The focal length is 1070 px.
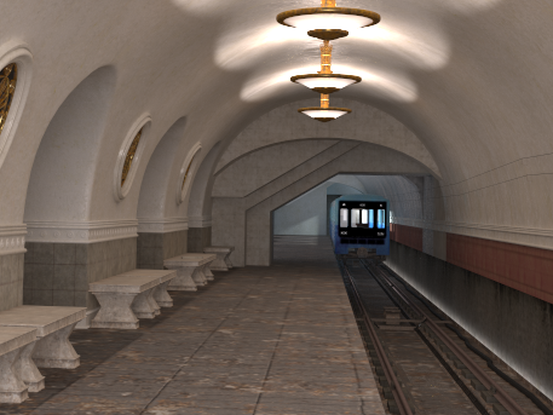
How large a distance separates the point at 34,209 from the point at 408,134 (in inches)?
541

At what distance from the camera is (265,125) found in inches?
976

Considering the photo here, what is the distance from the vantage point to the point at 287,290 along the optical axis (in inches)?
744

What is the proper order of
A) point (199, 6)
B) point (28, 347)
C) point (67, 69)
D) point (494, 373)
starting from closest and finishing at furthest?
point (28, 347)
point (67, 69)
point (199, 6)
point (494, 373)

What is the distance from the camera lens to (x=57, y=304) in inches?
485

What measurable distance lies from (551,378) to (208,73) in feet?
20.6

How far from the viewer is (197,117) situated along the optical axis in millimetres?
18029

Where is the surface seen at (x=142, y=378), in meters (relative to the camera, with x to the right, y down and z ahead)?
(-1.11, 1.40, 8.89)

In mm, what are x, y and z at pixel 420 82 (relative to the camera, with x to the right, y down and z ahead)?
(2396, -2086, 18019)

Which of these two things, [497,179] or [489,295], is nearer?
[497,179]

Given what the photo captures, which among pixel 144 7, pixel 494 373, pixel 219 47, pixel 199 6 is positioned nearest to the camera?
pixel 144 7

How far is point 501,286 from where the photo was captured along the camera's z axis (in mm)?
18375

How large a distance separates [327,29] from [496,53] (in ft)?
10.5

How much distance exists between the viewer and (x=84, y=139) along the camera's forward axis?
12.1 m

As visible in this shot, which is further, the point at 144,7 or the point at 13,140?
the point at 144,7

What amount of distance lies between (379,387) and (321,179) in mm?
12419

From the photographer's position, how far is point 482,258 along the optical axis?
65.2 feet

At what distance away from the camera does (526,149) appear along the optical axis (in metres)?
14.4

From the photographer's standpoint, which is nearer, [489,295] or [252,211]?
[489,295]

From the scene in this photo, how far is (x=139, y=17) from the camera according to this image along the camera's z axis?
10.3m

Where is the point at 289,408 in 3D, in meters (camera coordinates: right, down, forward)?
(0.09, 1.42, 7.76)

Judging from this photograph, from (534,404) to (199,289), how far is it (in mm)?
6477

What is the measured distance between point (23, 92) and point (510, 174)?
377 inches
